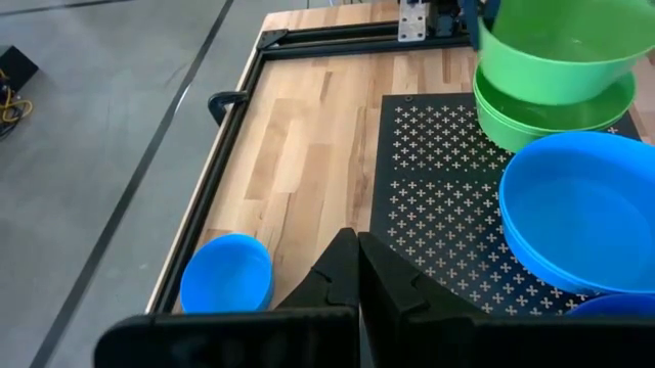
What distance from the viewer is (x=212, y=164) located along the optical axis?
1.845 feet

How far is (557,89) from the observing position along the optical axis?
0.239m

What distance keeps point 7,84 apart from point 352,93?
308.9 centimetres

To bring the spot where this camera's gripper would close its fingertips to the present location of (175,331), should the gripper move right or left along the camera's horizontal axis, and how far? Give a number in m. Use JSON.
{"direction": "left", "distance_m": 0.027}

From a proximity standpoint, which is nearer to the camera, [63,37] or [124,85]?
[124,85]

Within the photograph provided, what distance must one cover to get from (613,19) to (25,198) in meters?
2.574

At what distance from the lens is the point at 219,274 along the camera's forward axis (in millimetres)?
450

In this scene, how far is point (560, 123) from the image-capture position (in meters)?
0.262

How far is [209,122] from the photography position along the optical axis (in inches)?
75.71

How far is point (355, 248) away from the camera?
89mm

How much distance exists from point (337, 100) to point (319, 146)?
0.350 feet

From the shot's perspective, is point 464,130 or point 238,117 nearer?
point 464,130

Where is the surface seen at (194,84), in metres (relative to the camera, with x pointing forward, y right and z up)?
(2.153, -0.885, 0.671)

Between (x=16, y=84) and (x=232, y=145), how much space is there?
2982 mm

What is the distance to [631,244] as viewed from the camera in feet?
0.766

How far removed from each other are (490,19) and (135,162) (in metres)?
2.037

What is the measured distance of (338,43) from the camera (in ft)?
2.194

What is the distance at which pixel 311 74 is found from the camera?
653 mm

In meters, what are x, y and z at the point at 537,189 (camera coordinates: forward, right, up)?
(0.262, 0.166, -0.002)

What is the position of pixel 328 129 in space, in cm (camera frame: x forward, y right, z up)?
(56.8, -0.4, 9.9)

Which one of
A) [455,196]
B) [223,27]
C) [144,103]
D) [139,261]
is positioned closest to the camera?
[455,196]

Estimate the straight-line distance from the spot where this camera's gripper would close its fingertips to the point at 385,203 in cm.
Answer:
19.5

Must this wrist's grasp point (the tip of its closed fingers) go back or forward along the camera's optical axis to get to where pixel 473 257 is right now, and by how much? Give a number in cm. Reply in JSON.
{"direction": "forward", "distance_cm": 15.3}

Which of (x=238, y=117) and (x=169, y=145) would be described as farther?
(x=169, y=145)

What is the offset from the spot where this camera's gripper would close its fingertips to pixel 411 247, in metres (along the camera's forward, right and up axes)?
(0.165, 0.058, -0.032)

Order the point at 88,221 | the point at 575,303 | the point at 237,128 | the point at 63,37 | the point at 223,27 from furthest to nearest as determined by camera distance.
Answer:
the point at 63,37, the point at 223,27, the point at 88,221, the point at 237,128, the point at 575,303

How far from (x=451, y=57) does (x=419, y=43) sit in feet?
0.220
